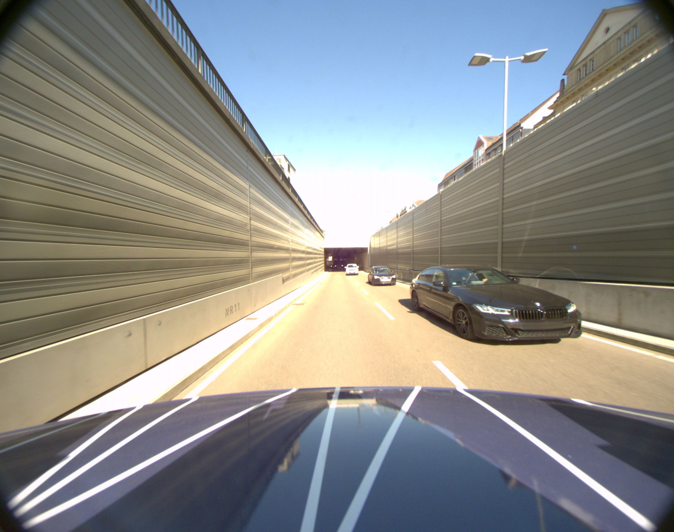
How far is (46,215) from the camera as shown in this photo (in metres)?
2.24

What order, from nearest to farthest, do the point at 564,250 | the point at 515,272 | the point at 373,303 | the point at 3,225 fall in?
the point at 3,225 → the point at 564,250 → the point at 515,272 → the point at 373,303

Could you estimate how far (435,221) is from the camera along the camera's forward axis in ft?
45.0

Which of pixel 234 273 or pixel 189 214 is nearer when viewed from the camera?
pixel 189 214

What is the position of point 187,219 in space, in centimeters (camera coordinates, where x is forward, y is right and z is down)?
(433, -277, -90)

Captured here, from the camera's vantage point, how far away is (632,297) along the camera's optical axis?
439 centimetres

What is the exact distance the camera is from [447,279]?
823 cm

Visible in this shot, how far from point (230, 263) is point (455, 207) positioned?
10329 millimetres

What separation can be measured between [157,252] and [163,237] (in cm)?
28

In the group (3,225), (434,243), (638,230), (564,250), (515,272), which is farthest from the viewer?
(434,243)

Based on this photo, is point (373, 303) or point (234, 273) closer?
point (234, 273)

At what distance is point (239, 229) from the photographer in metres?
6.67

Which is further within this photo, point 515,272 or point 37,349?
point 515,272

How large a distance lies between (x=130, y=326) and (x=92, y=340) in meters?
0.46

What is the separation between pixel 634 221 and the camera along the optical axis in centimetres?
445

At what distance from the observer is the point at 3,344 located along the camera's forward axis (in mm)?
1931

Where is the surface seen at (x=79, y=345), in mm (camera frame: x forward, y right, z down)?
(2512, -2745, 820)

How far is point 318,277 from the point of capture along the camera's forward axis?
97.7ft

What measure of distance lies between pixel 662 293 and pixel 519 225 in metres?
3.67

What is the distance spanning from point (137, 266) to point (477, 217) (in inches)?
418

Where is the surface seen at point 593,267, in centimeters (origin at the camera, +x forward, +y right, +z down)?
(523, 564, -3)

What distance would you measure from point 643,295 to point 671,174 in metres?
2.08

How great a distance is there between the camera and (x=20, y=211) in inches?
81.1
